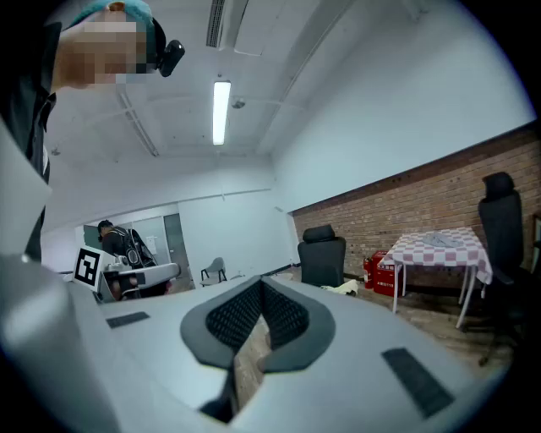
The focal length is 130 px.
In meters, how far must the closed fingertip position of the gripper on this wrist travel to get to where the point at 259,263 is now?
2.874

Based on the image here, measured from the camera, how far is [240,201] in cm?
281.6

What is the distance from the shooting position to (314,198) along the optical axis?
211.3 centimetres

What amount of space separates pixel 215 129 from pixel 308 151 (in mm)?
1539

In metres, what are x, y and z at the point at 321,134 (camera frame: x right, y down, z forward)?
(0.847, -1.242, 1.642)

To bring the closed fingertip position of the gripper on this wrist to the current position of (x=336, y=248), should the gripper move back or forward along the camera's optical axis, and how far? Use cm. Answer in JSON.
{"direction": "forward", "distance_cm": 101.7}

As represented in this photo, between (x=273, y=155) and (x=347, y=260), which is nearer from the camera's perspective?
(x=347, y=260)

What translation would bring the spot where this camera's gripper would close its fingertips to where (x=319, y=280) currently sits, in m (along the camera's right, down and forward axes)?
(0.533, 0.554, 1.002)

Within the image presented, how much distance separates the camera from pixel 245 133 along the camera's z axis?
7.861 feet

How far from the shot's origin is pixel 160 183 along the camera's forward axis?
2201 millimetres

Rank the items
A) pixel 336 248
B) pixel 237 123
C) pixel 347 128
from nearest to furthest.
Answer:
pixel 336 248
pixel 347 128
pixel 237 123

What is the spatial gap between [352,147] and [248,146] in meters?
2.147

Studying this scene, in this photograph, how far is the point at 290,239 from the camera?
9.903 ft

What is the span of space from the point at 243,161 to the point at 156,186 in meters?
2.012

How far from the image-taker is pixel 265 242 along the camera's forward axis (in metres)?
2.910

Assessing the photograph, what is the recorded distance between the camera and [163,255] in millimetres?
3457

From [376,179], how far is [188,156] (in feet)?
11.108

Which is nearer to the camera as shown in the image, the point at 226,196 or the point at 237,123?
the point at 237,123

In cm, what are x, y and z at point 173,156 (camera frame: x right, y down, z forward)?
(-203.8, -135.0, 234.4)

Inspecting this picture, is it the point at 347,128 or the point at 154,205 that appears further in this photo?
the point at 154,205

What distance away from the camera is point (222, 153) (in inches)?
108.72

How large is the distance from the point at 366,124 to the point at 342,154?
1.562 feet

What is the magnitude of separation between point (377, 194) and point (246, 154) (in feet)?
9.267

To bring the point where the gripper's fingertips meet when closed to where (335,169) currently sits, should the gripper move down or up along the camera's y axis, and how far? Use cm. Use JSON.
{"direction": "up", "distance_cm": 72.6}

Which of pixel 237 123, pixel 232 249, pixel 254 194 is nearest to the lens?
pixel 237 123

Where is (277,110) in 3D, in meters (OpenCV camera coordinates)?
(0.207, -1.786, 1.768)

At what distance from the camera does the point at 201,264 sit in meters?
2.362
